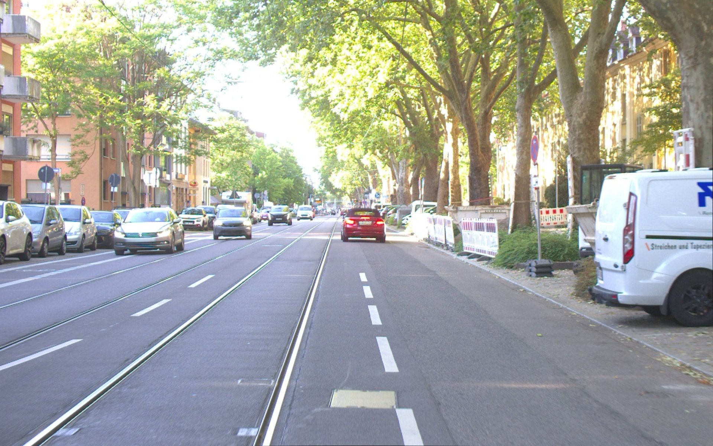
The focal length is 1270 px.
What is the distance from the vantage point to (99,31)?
7117 centimetres

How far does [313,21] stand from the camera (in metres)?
50.3

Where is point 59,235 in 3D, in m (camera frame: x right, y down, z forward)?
(-8.95, 0.51, 38.58)

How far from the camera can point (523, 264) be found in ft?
96.3

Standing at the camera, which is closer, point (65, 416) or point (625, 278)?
point (65, 416)

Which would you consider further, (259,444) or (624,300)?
(624,300)

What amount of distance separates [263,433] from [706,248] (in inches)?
351

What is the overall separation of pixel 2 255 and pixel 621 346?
21.6m

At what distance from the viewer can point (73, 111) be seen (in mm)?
70421

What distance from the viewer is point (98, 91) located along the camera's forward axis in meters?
73.0

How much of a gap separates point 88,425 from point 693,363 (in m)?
6.62

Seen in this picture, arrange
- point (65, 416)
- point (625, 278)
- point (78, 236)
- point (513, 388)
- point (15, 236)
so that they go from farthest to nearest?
point (78, 236)
point (15, 236)
point (625, 278)
point (513, 388)
point (65, 416)

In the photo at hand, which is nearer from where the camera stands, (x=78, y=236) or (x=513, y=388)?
(x=513, y=388)

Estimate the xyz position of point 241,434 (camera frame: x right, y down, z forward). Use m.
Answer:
(-0.73, 1.40, 8.28)

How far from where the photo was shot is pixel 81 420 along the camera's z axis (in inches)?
347

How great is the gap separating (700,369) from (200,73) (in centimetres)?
6529

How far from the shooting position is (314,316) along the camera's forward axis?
16877 mm

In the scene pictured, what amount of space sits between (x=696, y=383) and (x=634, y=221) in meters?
4.74

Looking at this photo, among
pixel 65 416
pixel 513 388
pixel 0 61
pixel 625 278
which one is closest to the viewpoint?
pixel 65 416

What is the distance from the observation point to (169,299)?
771 inches

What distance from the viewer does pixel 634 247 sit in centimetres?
1595

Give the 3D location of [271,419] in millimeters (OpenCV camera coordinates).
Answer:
(-588, 1421, 9050)

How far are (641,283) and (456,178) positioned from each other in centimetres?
5868
